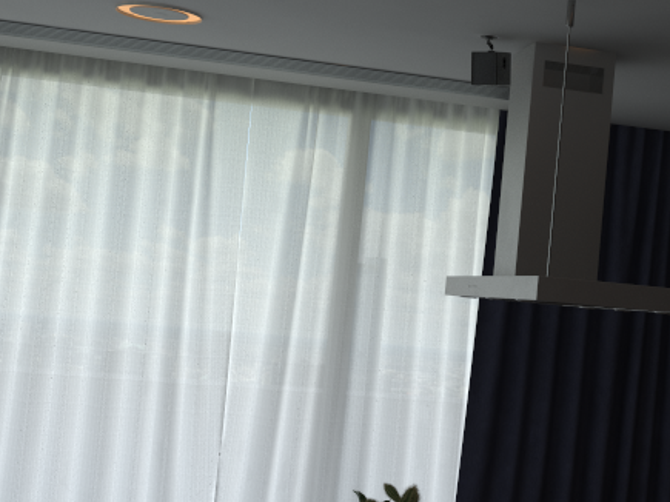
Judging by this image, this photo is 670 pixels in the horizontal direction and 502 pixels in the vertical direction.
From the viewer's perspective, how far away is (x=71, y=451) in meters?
5.18

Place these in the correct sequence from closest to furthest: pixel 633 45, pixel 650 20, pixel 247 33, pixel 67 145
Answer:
pixel 650 20, pixel 633 45, pixel 247 33, pixel 67 145

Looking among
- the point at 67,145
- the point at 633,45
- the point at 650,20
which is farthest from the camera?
the point at 67,145

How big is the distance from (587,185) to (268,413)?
180 cm

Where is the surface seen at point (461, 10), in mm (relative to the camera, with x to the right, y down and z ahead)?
(335, -640, 3596)

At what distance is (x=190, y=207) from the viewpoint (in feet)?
17.1

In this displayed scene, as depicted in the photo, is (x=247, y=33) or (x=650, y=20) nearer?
(x=650, y=20)

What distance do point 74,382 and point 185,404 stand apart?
409mm

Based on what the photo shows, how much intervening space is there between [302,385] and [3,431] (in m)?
1.09

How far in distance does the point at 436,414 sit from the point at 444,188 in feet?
2.93

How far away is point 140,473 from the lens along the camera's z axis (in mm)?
5187

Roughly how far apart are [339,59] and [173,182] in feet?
3.27

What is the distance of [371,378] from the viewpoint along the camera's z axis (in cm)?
531

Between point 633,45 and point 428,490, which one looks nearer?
point 633,45

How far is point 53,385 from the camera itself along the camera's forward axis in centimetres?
517

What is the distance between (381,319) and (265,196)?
2.16 ft

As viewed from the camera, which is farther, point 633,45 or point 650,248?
point 650,248

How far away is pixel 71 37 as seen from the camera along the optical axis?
15.3ft

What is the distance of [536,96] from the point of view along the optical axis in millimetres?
3892

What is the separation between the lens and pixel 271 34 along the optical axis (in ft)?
14.0

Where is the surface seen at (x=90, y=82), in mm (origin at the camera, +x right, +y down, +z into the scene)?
(-901, -628, 5205)

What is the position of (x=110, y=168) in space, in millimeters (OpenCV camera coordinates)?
(-831, -308, 5222)

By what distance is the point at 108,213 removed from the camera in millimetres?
5194
